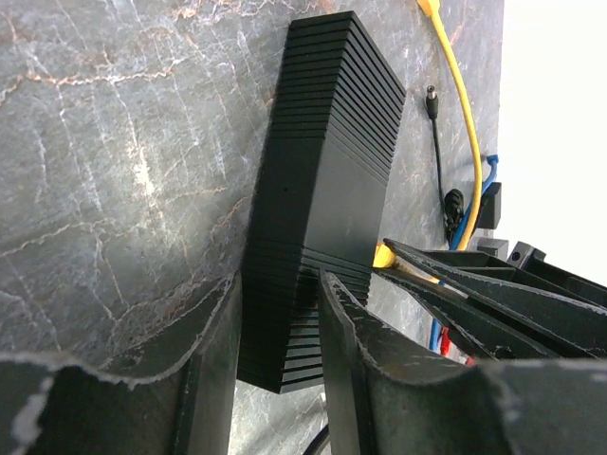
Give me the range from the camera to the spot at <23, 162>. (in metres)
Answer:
0.089
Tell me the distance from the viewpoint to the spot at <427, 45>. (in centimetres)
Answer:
30.7
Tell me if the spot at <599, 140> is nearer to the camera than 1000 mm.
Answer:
yes
